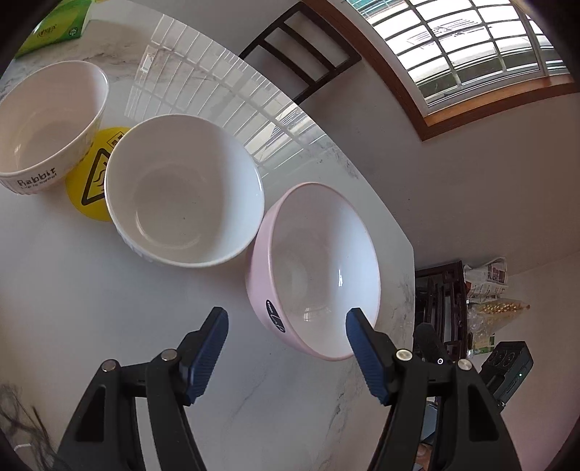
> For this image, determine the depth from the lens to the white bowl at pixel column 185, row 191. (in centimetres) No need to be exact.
~18 cm.
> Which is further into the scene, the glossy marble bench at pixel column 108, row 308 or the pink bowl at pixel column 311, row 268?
The pink bowl.
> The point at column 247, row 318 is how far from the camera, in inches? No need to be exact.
~8 in.
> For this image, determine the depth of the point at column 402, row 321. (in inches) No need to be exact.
~18 in.
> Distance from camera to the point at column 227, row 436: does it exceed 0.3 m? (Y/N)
N.
